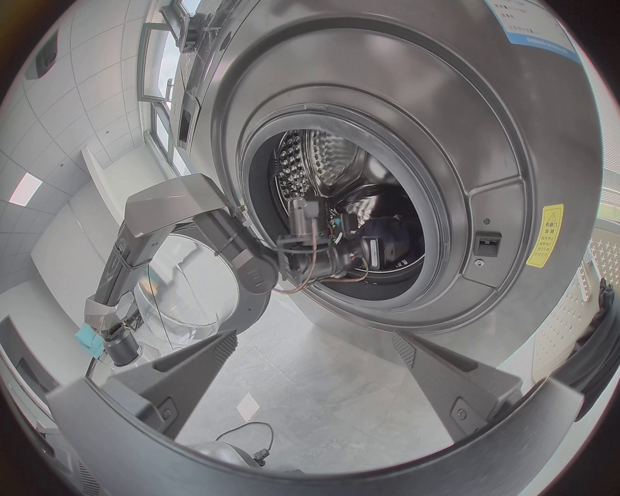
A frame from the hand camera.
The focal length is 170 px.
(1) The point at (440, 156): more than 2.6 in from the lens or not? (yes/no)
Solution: yes
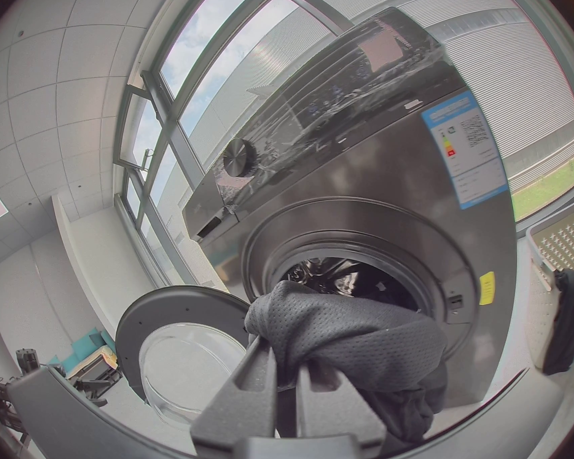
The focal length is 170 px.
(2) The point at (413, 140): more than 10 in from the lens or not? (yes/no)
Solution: no
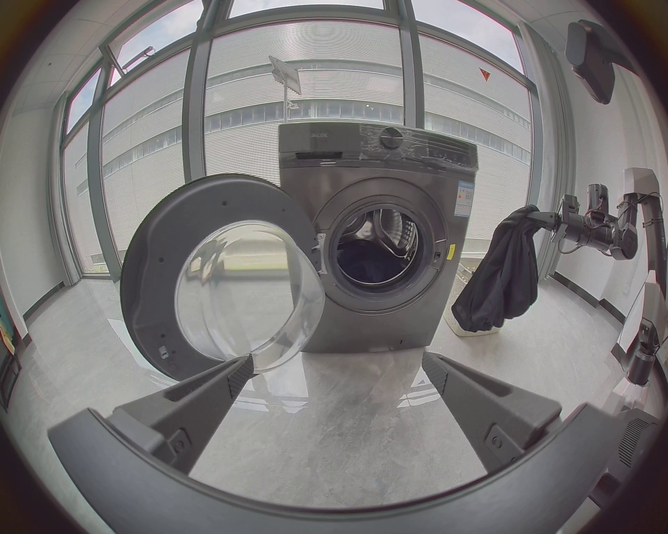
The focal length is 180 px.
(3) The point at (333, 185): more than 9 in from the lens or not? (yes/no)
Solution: yes
